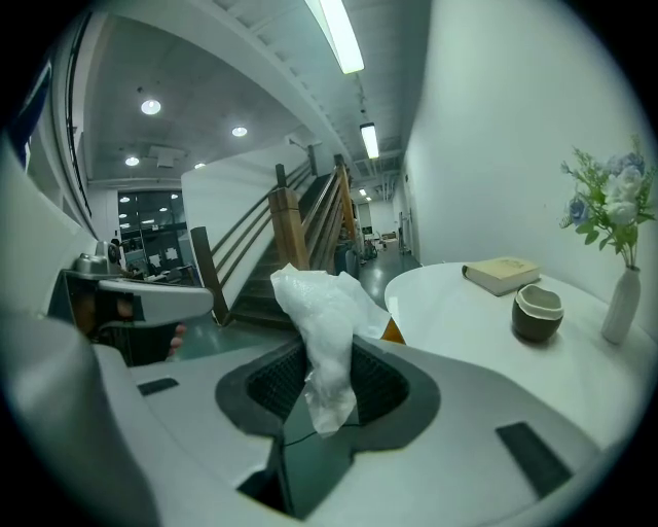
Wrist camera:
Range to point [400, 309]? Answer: Approximately 346 mm.
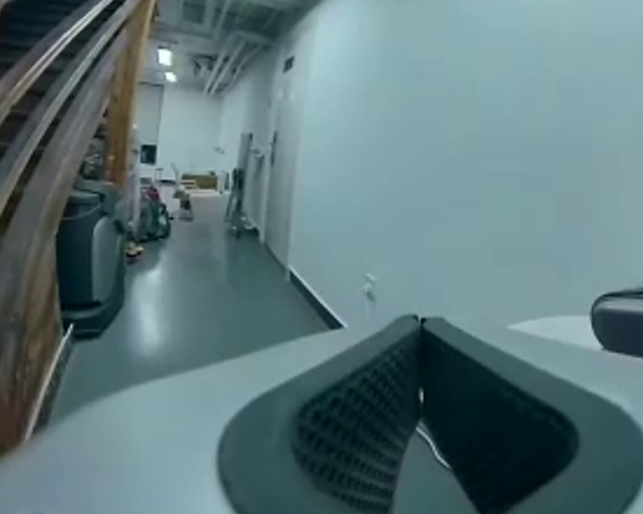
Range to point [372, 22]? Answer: Approximately 1516 mm.
